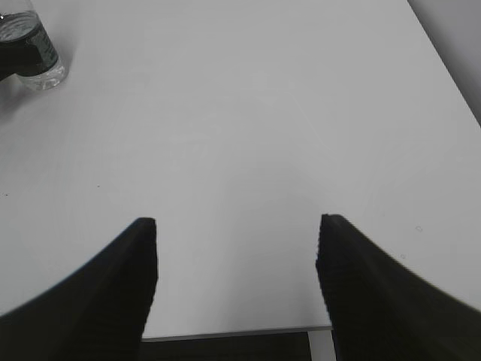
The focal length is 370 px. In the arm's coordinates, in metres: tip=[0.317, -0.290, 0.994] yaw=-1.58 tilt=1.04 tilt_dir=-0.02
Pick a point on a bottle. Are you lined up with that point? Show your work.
Bottle: pixel (22, 29)
Going straight down, the gripper lands at: (228, 356)
Offset right in the image ≈ -0.242 m
Offset up in the image ≈ 0.335 m
Image right, in the arm's axes = (cos(yaw), sin(yaw)) = (cos(-1.58), sin(-1.58)) = (-0.009, -1.000)
Image up, in the arm's axes = (-sin(yaw), cos(yaw)) = (1.000, -0.009)
Move = offset right · image right + offset up · image up = -0.242 · (-0.009, -1.000) + 0.335 · (1.000, -0.009) = (0.337, 0.239) m
New position = tip + move = (0.317, -0.290) + (0.337, 0.239) = (0.654, -0.051) m
Distance to move = √(0.337² + 0.239²) = 0.413 m
Lined up (within 0.02 m)? 0.413 ≥ 0.02, so no
